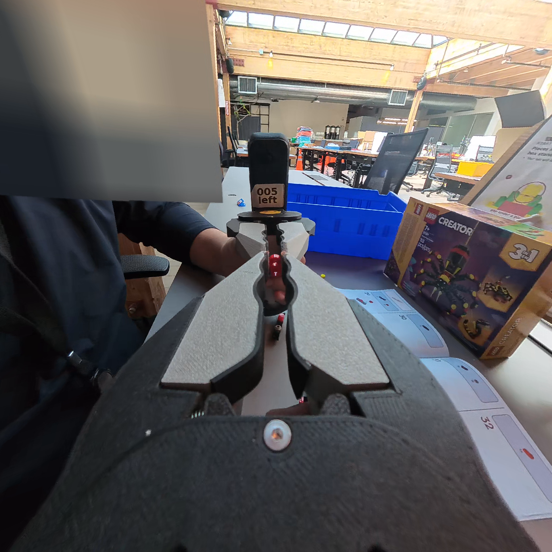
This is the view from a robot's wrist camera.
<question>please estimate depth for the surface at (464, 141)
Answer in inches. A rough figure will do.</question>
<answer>185in</answer>
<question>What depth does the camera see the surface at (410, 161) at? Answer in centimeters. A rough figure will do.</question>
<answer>132cm</answer>
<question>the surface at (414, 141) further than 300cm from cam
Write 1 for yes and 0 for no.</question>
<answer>0</answer>
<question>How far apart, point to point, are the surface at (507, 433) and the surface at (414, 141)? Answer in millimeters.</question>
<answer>1588mm</answer>
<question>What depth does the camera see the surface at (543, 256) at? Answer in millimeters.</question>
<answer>206mm</answer>
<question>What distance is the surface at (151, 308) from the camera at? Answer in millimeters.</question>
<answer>1192mm</answer>
